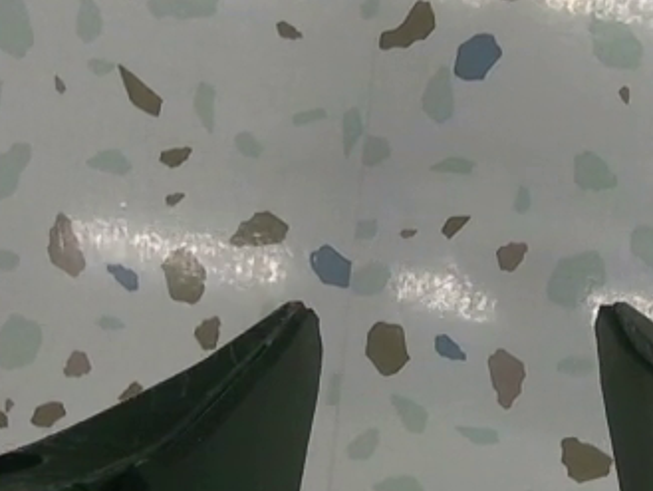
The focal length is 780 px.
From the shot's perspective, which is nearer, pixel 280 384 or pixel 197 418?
pixel 197 418

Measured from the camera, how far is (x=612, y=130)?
0.228 metres

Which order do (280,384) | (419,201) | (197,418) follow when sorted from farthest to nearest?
(419,201) → (280,384) → (197,418)

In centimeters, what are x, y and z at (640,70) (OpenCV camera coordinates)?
(9.4, -5.3, 22.2)

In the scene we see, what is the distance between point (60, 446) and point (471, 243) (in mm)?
177

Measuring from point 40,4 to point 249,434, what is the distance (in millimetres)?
196

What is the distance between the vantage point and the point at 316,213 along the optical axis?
25.5 centimetres

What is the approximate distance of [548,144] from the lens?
234mm

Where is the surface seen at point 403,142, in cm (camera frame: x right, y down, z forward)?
(2.4, -3.2, 24.3)

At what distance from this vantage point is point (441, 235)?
0.248 meters

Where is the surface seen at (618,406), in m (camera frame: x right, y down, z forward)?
(0.049, 0.027, 0.126)

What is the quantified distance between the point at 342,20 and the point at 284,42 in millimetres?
19

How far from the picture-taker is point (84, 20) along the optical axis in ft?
0.838

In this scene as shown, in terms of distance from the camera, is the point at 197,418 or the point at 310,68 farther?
the point at 310,68

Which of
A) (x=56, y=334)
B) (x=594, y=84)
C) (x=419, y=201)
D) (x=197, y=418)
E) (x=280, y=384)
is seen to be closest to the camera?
(x=197, y=418)

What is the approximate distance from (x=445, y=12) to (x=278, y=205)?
0.264 feet

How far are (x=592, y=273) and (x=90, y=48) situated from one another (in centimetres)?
17.3

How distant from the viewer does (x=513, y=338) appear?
0.252m

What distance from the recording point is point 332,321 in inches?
10.38

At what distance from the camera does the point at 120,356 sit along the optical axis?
0.930 feet

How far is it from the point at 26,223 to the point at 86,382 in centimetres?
5.8

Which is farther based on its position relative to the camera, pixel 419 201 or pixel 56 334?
pixel 56 334

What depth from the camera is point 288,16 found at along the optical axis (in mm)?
241
